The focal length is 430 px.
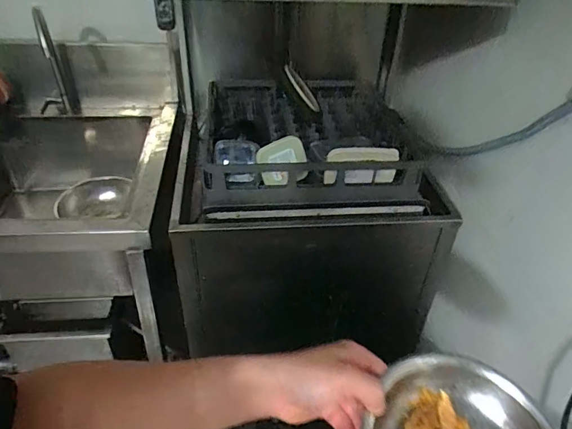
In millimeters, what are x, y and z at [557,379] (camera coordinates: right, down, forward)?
(486, 294, 777)

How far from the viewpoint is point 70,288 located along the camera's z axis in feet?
3.409

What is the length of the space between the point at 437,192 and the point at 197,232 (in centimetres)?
53.4

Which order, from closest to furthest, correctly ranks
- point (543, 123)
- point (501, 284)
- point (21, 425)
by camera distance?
point (21, 425)
point (543, 123)
point (501, 284)

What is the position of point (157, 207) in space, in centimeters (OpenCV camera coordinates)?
(-30.0, -1.6, 101.2)

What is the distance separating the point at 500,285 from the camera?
1.016 m

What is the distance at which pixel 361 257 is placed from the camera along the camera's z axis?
39.90 inches

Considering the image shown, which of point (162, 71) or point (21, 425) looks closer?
point (21, 425)

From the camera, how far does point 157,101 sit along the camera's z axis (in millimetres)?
1289

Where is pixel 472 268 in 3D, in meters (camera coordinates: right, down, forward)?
(0.457, 0.132, 1.064)

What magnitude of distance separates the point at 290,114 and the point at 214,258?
0.477 meters

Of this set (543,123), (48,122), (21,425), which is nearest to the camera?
(21,425)

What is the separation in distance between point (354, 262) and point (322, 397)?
0.674 metres

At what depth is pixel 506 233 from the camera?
0.987m

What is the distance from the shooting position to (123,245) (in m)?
0.889

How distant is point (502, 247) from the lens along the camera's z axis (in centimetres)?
100.0

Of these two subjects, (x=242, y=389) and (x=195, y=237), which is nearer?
(x=242, y=389)

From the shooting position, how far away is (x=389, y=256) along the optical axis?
3.336ft

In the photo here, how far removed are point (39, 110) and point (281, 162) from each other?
806mm

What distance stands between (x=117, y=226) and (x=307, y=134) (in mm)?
586

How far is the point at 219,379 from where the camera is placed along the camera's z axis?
363 mm

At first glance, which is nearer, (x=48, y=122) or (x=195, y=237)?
(x=195, y=237)

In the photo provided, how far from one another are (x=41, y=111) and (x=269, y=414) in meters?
1.231
